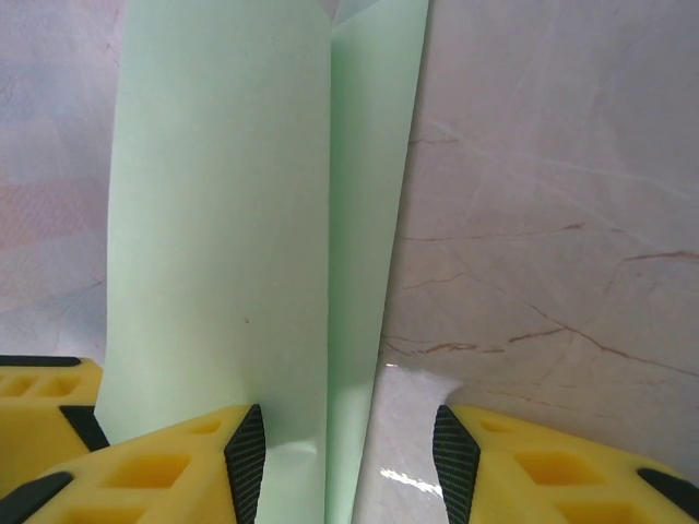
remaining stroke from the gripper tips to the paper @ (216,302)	20 mm
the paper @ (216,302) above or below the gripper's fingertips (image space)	above
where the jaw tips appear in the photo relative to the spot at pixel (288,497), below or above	above
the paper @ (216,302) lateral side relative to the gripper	left
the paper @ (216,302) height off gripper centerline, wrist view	up: 19 mm
